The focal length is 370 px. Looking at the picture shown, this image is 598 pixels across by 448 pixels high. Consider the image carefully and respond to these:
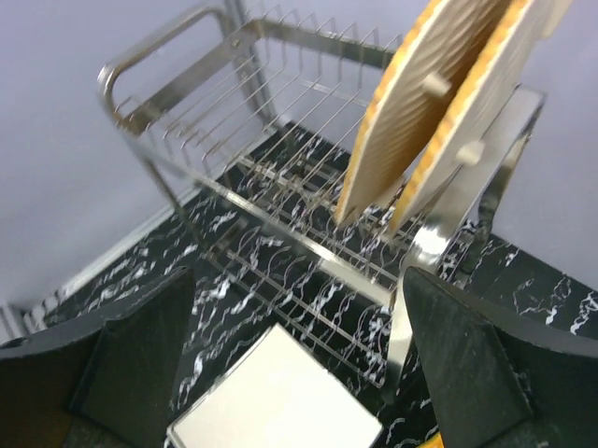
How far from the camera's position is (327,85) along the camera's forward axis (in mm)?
722

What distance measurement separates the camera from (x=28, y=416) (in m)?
0.06

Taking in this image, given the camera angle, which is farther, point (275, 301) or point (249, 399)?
point (275, 301)

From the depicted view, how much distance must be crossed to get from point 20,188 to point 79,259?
20.1 centimetres

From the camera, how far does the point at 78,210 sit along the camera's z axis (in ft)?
2.44

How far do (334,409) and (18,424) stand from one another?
0.49m

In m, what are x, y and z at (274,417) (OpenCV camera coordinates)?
(-0.039, 0.263, 0.503)

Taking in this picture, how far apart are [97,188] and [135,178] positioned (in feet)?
0.26

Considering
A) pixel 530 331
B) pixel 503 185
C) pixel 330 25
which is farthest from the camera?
pixel 330 25

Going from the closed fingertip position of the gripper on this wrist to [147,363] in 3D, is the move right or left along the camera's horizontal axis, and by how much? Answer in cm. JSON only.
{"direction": "left", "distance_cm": 4.2}

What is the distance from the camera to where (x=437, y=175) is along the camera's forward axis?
0.645 ft

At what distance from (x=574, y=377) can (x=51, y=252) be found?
0.90 m

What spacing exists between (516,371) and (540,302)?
0.62 metres

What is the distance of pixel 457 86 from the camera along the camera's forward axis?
0.703 ft

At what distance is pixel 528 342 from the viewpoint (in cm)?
7.2

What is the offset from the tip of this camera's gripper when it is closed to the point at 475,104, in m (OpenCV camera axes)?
(0.082, -0.077, 0.020)

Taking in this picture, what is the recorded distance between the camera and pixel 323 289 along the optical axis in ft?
2.15

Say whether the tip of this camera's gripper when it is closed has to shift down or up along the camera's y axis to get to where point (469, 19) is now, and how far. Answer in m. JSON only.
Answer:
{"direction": "up", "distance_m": 0.125}

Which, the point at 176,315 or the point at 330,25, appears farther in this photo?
the point at 330,25

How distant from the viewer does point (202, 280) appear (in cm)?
70.7

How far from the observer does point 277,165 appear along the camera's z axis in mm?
850

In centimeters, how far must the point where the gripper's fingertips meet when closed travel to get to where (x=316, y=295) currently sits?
51.4

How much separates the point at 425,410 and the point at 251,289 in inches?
13.51

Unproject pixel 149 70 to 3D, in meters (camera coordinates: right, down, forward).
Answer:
(-0.293, -0.303, 0.696)

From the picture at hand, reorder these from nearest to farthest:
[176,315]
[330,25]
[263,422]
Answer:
[176,315] < [263,422] < [330,25]

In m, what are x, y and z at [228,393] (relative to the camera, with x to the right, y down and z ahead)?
(-0.109, 0.242, 0.533)

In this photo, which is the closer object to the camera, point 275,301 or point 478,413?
point 478,413
